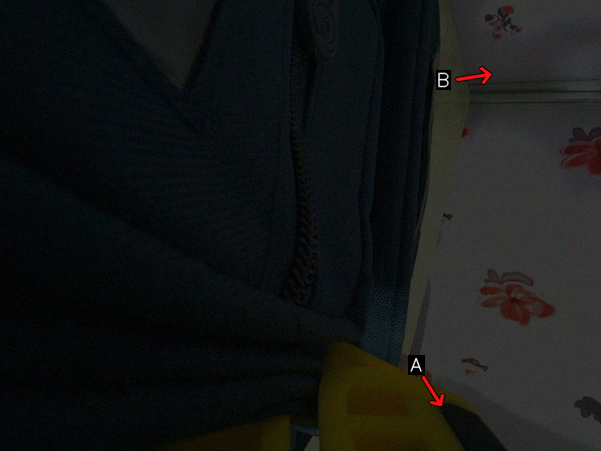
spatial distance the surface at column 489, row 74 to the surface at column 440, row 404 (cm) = 71.8
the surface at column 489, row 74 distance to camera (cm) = 64.3
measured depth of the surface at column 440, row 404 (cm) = 6.6
